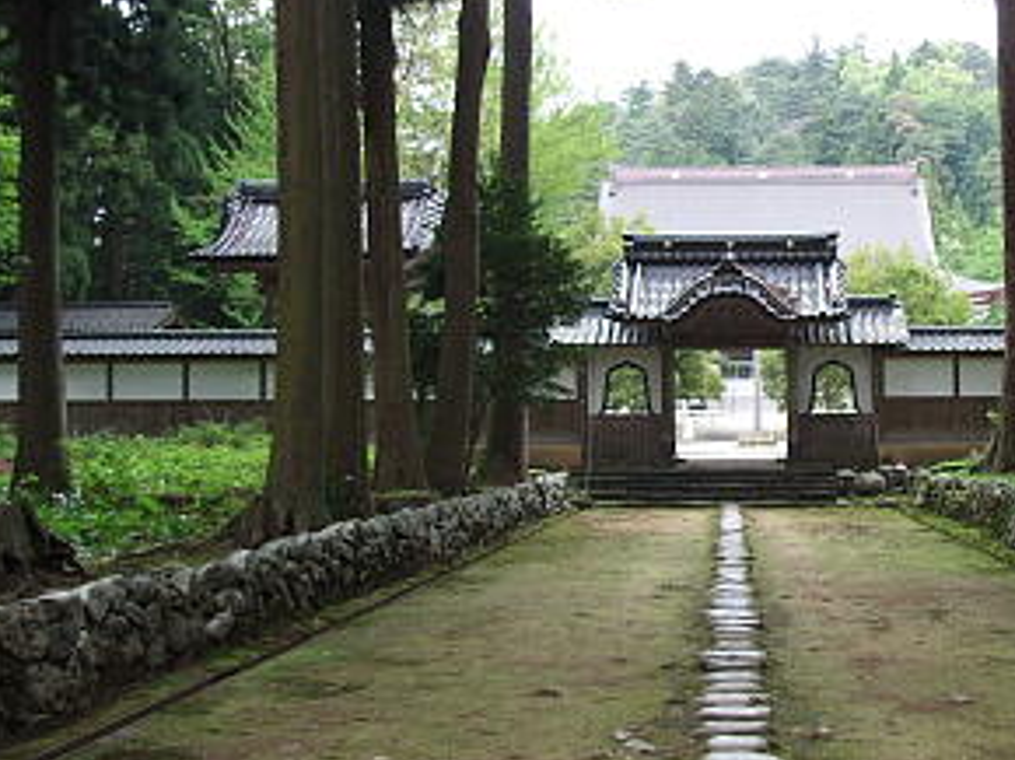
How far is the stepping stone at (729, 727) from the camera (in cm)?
567.6
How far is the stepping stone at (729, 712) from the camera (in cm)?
596.7
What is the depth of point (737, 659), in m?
7.426
